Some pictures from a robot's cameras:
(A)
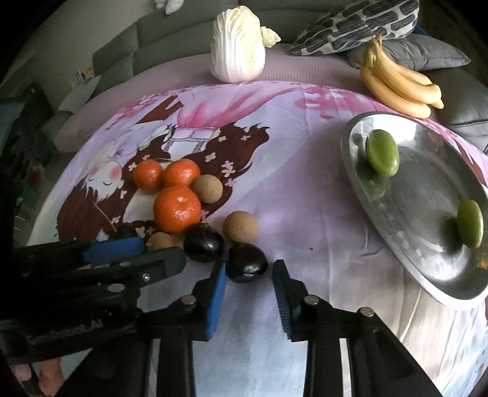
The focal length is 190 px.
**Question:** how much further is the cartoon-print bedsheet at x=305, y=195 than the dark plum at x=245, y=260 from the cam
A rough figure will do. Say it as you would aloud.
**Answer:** three centimetres

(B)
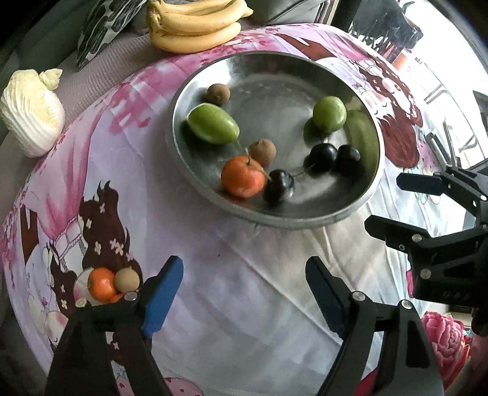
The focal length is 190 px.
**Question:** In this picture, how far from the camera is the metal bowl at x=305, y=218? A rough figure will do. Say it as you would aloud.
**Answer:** fourteen centimetres

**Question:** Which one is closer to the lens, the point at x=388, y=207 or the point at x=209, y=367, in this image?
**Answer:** the point at x=209, y=367

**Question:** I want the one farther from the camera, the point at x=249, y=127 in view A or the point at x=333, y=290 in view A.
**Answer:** the point at x=249, y=127 in view A

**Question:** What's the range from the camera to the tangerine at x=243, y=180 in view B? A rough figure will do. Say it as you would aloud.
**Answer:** fifteen centimetres

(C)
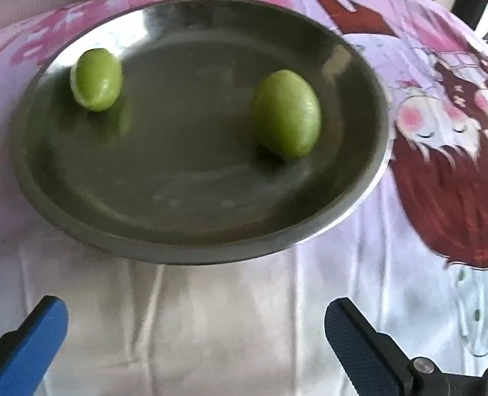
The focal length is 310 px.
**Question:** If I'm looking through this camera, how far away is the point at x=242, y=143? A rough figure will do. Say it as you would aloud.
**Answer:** nineteen centimetres

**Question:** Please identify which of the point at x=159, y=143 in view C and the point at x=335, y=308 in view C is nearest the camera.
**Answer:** the point at x=335, y=308 in view C

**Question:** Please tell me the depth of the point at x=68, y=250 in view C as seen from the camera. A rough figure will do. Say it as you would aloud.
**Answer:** fifteen centimetres

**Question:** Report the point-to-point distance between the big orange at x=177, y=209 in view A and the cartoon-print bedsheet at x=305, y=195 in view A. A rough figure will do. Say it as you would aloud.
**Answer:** eleven centimetres

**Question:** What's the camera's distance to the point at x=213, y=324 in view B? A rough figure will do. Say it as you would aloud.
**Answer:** fifteen centimetres

